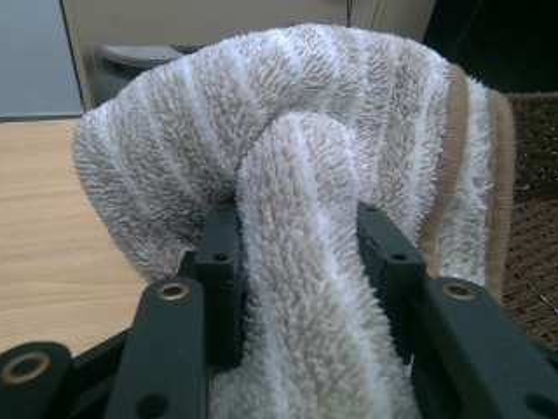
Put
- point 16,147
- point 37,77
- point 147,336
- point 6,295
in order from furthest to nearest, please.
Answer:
point 37,77 → point 16,147 → point 6,295 → point 147,336

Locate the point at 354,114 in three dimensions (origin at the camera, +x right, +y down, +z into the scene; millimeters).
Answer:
(24, -30, 120)

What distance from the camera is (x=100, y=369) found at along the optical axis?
0.066 metres

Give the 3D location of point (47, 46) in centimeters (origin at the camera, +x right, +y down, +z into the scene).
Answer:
(-77.1, -54.4, 119.8)

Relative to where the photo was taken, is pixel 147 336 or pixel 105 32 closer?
pixel 147 336

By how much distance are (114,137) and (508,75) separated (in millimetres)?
1535

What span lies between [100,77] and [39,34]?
1.841 feet

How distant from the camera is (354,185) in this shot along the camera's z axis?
3.99 inches

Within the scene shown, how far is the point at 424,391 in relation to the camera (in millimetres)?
73

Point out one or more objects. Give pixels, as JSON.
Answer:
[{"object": "towel", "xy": [304, 112]}]

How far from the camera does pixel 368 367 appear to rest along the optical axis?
7.3 centimetres

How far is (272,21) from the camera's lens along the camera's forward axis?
4.881ft

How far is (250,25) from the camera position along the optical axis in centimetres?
147.4

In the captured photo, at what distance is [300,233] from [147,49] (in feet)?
6.501

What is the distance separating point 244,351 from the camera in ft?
0.267

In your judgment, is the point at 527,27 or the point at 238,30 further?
the point at 238,30

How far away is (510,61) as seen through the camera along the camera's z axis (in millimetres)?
1321
